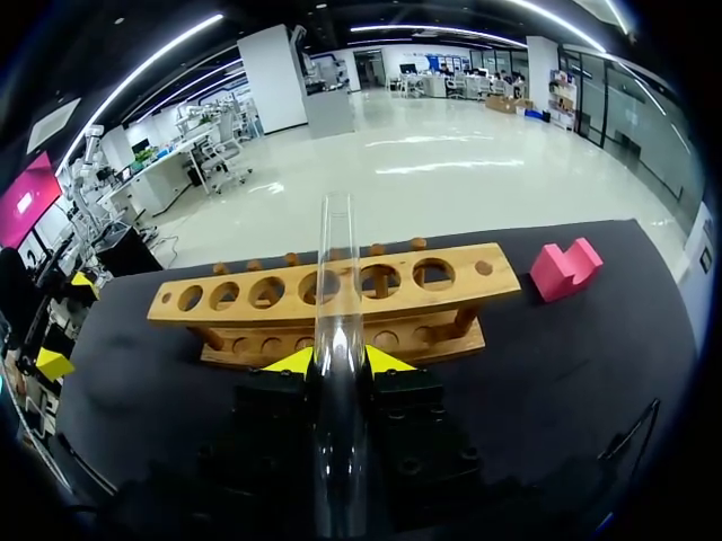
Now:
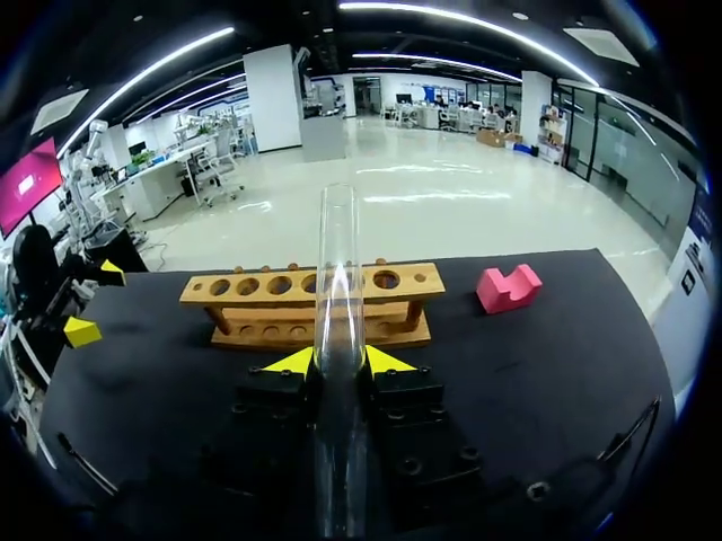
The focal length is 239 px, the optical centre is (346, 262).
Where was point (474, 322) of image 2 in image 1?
[528, 314]
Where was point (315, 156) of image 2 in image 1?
[322, 132]
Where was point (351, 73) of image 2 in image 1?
[351, 48]
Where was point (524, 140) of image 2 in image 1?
[534, 105]
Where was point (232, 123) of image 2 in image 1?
[234, 108]
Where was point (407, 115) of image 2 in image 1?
[413, 85]
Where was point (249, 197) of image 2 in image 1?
[258, 180]
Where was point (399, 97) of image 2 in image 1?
[403, 67]
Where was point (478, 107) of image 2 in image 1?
[485, 74]
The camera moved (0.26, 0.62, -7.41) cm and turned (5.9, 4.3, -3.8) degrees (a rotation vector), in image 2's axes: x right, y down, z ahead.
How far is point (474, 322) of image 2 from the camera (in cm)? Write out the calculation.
Match in image 1: (528, 314)
Lens distortion: too large to triangulate
Depth by eye ≈ 24.2 cm
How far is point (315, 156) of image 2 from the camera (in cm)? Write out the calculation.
Match in image 1: (322, 132)
Lens distortion: too large to triangulate
Depth by eye ≈ 344.0 cm
